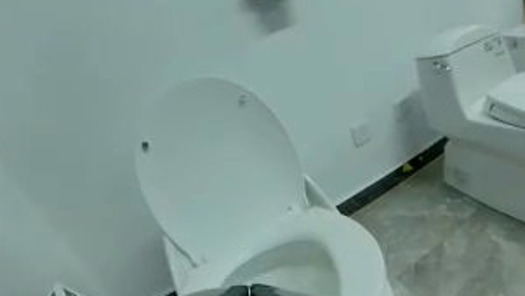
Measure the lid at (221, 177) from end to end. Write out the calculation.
Real size ≈ 38.7 cm
Endpoints: (174, 89), (251, 231)
Size in the image = √((251 - 174)² + (231 - 89)²) = 162 px
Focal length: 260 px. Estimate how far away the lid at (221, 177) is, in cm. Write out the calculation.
Depth = focal length · real size / size in the image = 260 · 38.7 / 162 = 62.1 cm
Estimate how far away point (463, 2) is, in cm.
101.4
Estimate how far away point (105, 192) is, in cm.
86.9
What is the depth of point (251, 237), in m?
0.615
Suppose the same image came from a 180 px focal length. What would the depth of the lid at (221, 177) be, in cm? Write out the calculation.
Depth = focal length · real size / size in the image = 180 · 38.7 / 162 = 43.0 cm
